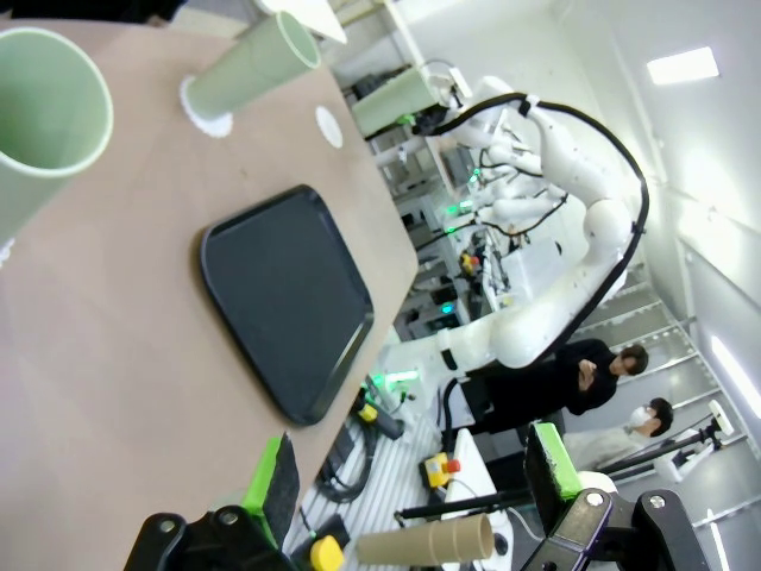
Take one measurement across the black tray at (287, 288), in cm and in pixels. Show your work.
Real span ≈ 26.4 cm
Edge pixels: (247, 211), (338, 388)
Apparent span = √((338 - 247)² + (388 - 211)²) = 199 px
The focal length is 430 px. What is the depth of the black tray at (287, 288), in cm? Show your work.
Distance = focal length · real span / apparent span = 430 · 26.4 / 199 = 57.0 cm
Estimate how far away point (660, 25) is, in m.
2.30
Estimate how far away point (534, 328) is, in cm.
88.9
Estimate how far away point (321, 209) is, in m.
0.71
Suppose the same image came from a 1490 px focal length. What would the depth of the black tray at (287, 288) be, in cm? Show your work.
Distance = focal length · real span / apparent span = 1490 · 26.4 / 199 = 197.7 cm
